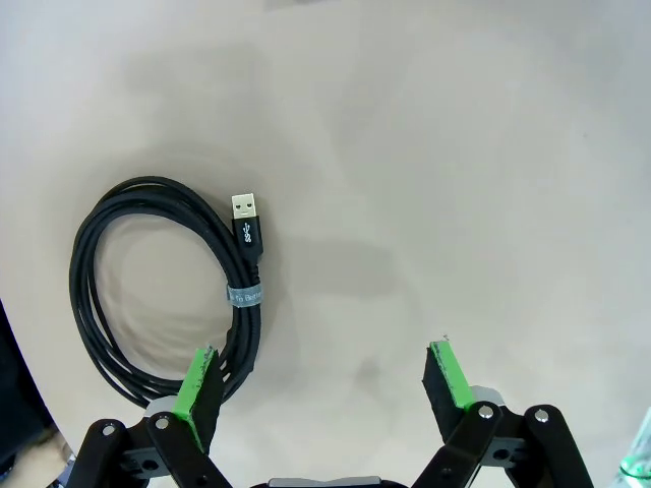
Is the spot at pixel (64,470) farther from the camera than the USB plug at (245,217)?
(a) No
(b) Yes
b
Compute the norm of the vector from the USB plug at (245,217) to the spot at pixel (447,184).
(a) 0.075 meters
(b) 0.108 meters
b
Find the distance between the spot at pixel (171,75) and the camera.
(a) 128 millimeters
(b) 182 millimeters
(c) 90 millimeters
b
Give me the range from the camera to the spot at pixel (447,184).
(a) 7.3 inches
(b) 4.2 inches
a
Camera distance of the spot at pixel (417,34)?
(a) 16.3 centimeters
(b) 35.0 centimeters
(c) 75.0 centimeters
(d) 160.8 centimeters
a
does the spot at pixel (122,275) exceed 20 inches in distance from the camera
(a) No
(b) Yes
a
